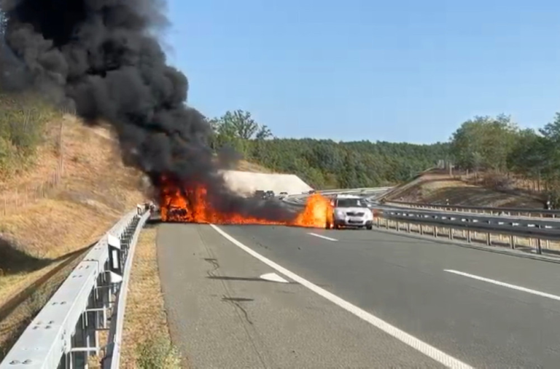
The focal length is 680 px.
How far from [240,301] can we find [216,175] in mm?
23526

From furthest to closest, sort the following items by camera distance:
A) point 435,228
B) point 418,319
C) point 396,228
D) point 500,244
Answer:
point 396,228 > point 435,228 > point 500,244 > point 418,319

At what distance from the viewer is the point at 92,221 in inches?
1513

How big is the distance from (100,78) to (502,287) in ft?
66.3

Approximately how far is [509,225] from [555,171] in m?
52.7

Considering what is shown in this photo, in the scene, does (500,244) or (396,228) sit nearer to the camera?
(500,244)

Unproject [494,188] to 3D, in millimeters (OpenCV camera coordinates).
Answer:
(24293, 495, 76625)

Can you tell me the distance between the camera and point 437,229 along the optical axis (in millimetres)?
27406

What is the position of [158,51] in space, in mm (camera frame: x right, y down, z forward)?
(-5136, -5645, 28656)

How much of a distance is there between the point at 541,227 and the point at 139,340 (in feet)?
46.4

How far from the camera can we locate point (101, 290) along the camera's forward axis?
26.2 feet

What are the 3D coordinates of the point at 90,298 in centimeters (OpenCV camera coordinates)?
(-196, 118, 699)

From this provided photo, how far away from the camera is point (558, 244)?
23.2 metres

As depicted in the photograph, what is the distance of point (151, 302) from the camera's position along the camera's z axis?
396 inches

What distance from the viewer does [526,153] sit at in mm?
75000

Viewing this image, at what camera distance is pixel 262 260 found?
1611cm

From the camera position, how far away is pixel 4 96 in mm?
34250

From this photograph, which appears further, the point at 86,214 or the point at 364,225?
the point at 86,214

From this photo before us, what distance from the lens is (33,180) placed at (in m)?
45.1

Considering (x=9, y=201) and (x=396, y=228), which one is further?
(x=9, y=201)

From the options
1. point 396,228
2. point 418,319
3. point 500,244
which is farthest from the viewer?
point 396,228

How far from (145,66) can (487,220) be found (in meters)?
15.7

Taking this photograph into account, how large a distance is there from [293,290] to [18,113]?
36.2 meters
